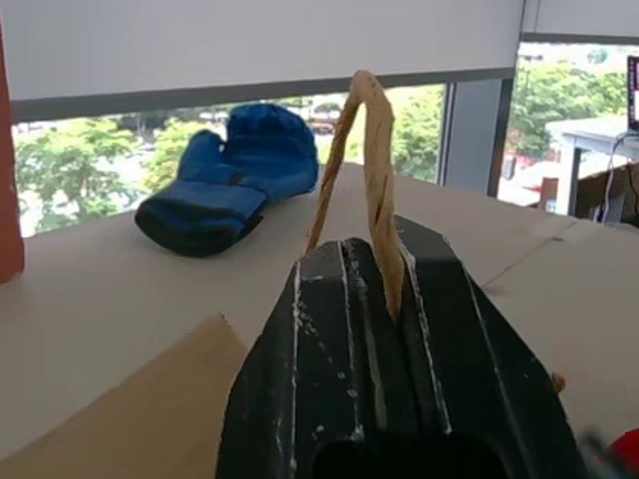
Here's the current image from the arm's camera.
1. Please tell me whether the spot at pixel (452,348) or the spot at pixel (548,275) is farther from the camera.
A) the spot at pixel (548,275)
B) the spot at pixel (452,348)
A
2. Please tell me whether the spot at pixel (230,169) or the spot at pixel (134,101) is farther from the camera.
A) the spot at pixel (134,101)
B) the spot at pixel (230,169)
A
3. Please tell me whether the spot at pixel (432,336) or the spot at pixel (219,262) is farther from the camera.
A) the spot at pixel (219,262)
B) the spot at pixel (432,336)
A
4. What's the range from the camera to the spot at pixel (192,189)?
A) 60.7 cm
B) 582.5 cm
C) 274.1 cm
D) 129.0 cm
A
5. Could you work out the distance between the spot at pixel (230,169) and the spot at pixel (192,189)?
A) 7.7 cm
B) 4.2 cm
A
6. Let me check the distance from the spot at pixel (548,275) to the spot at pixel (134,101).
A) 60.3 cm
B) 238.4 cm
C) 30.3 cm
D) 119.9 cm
A
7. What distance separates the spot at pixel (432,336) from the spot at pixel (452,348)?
0.2 cm.
